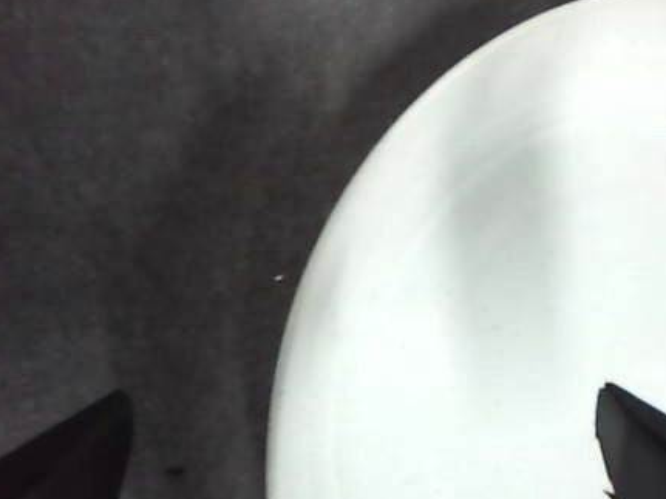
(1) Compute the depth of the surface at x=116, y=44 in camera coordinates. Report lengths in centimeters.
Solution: 15 cm.
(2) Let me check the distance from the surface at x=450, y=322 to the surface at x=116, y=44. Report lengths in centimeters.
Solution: 10 cm.
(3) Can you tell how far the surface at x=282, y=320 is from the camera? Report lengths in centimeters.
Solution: 16 cm.
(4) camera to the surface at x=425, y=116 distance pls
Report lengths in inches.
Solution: 6 in.
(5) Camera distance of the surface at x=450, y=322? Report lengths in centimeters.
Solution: 17 cm.
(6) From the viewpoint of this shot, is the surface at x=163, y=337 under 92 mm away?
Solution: Nope.
